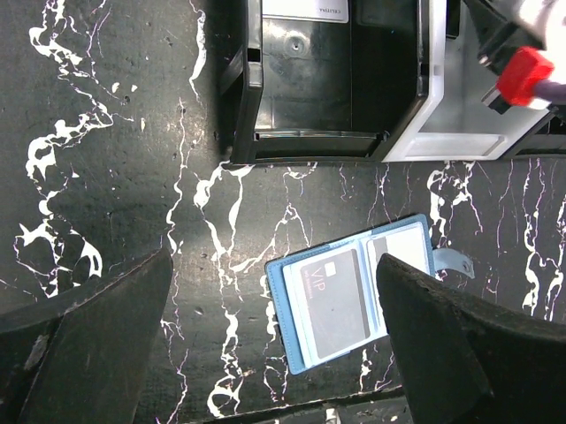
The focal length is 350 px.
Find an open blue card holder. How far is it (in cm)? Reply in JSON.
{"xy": [286, 309], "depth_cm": 28.7}
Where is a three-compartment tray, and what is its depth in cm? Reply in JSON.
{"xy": [250, 88], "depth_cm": 18.4}
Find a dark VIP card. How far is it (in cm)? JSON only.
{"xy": [332, 296], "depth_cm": 29.2}
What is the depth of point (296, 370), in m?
0.299
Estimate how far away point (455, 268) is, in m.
0.346
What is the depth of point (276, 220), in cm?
27.9
